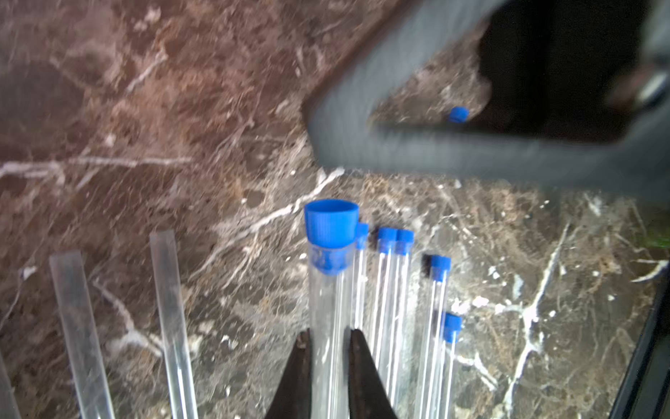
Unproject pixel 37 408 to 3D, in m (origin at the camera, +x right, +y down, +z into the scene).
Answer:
(-0.194, 0.122, 0.152)

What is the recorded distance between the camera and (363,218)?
216mm

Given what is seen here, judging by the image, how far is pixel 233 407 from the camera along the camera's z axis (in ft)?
0.578

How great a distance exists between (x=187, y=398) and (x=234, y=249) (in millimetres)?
102

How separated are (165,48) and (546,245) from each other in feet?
1.296

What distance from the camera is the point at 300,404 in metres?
0.063

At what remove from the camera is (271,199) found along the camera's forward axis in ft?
0.662

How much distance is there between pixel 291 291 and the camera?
196 mm

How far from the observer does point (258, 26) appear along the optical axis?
0.720 ft

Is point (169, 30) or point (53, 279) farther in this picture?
point (169, 30)

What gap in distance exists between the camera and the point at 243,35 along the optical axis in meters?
0.215

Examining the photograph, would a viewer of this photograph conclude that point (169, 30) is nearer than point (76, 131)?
No

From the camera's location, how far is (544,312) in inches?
9.46

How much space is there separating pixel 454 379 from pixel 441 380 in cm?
1.2

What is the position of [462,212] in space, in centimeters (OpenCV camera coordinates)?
(12.2, 0.2, 23.7)

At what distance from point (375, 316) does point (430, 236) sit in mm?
84

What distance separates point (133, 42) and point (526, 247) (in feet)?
1.306

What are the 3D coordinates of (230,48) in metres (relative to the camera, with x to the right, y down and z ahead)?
(-0.094, -0.135, 0.211)

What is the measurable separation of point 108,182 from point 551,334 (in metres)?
0.402

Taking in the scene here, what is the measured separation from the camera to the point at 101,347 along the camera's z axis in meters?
0.164

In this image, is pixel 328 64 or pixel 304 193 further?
pixel 328 64
